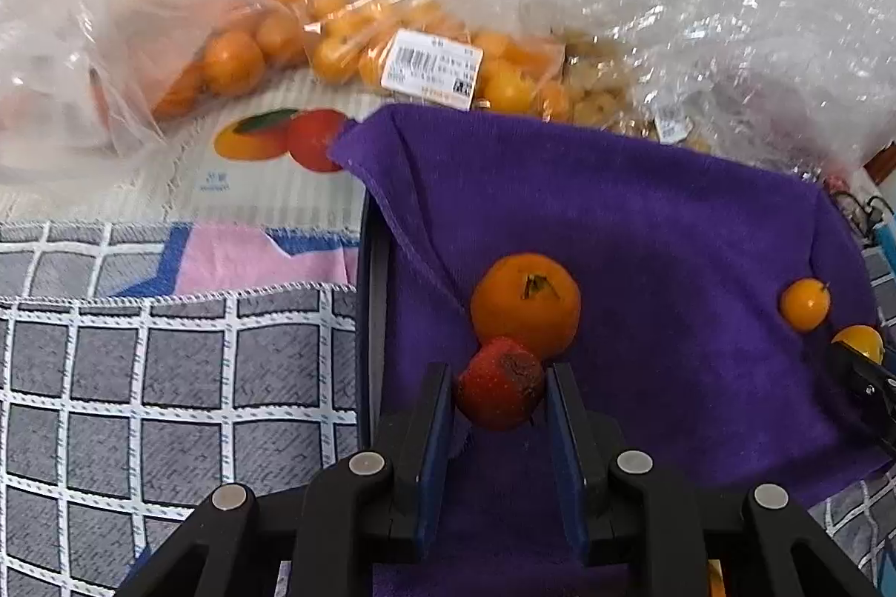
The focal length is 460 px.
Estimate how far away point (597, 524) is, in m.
0.067
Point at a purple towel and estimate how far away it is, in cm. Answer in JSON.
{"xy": [680, 246], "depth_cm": 25.0}
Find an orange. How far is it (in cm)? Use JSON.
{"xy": [528, 300], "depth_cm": 16.2}
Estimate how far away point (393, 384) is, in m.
0.163
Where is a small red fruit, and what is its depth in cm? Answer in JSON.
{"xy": [499, 389], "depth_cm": 11.2}
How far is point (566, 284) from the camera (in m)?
0.169
